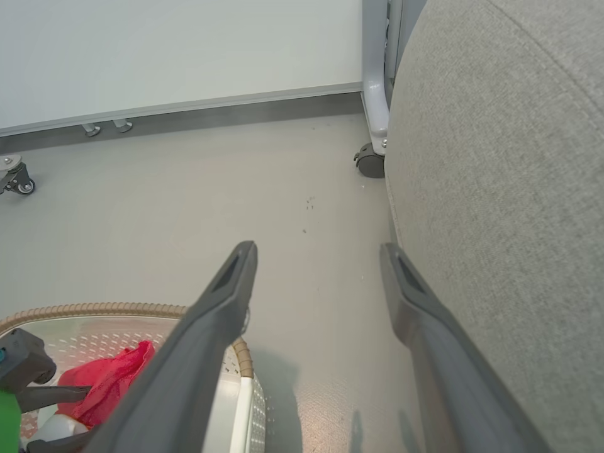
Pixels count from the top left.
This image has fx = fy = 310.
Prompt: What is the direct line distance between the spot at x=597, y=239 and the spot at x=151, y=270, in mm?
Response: 532 mm

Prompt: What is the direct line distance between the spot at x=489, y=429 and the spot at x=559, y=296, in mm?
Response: 84 mm

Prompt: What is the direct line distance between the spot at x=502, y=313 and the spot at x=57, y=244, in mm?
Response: 693 mm

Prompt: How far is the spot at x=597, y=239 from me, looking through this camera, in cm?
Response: 10.3 cm

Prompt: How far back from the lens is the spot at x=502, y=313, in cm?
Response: 13.7 cm

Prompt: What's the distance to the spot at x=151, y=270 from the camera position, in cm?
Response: 50.1 cm

